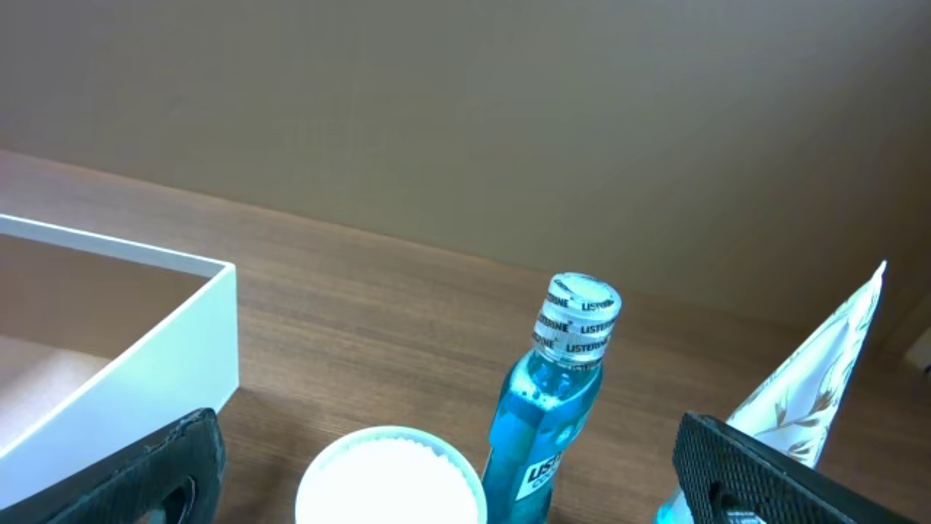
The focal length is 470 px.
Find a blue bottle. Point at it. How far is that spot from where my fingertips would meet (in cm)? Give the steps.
Where the fingertips would meet: at (460, 434), depth: about 9.5 cm
Blue bottle: at (550, 386), depth: about 20.0 cm
Ahead = object depth - fingertip depth = 20.0 - 9.5 = 10.5 cm
Right of the fingertips: about 3.8 cm
Down from the fingertips: about 1.8 cm
Distance = sqrt(ahead^2 + right^2 + down^2) = sqrt(10.5^2 + 3.8^2 + 1.8^2) = 11.3 cm
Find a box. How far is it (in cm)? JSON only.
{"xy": [92, 293], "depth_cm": 31.6}
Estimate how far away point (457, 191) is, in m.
0.60
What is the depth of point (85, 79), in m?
0.60
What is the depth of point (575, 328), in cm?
19.4
